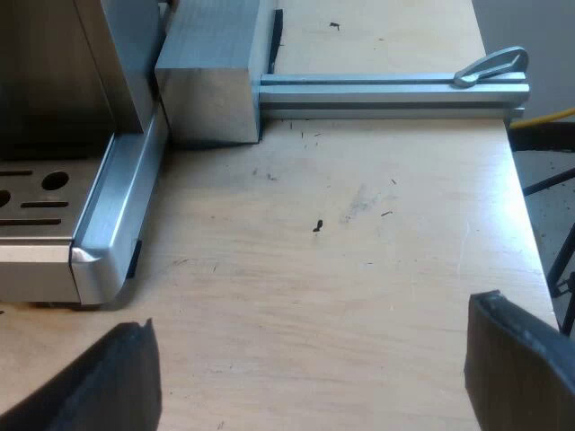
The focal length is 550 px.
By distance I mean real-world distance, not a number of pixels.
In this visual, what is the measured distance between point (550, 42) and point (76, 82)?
1299mm

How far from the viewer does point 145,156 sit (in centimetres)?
42.8

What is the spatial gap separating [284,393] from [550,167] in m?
1.52

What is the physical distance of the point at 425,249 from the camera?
0.42 m

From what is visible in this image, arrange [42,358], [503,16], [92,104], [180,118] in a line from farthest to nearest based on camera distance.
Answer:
[503,16]
[180,118]
[92,104]
[42,358]

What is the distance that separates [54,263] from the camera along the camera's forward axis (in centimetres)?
35.7

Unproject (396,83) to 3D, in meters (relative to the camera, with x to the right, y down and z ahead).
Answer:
(0.093, -0.131, 0.505)

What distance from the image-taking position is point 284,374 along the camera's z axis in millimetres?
356

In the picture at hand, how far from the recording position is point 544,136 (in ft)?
5.44

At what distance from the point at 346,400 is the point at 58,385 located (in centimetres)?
28.5

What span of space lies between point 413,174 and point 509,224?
0.290 ft

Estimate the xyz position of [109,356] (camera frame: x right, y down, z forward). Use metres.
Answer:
(-0.030, 0.021, 0.090)

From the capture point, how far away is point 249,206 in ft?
1.49

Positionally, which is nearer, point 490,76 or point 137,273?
point 137,273

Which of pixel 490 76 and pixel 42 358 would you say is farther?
pixel 490 76

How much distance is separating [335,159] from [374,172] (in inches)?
1.47

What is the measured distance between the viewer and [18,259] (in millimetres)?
359

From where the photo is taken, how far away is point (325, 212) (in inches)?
17.61

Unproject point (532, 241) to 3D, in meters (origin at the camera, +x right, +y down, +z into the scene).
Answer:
(0.179, 0.013, 0.419)

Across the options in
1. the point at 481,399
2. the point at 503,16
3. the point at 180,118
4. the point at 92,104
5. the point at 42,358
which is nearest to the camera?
the point at 481,399

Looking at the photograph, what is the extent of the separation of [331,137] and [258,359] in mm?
229

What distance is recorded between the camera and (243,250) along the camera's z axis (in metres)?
0.43

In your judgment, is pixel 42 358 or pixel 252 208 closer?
pixel 42 358
